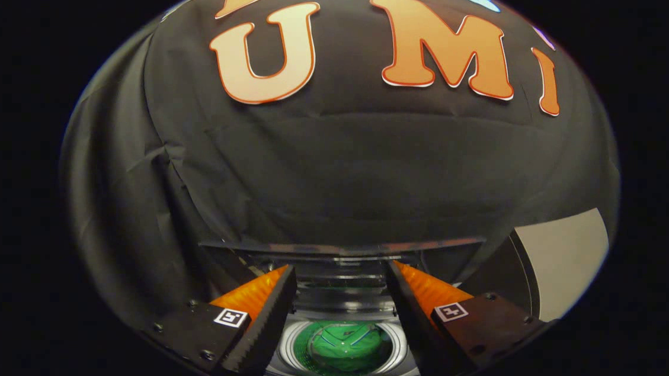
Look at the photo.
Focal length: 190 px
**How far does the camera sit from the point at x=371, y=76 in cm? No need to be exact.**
31 cm

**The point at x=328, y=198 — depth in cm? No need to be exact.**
54 cm

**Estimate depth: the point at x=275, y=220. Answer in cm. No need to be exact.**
64 cm

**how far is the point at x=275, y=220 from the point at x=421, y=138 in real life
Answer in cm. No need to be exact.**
54 cm

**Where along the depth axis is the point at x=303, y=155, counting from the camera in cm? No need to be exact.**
46 cm

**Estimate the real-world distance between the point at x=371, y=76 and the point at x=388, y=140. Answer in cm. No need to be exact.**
17 cm

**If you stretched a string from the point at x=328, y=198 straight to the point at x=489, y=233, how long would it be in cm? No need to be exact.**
67 cm

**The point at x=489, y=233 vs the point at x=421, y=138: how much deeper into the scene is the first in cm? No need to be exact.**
16 cm

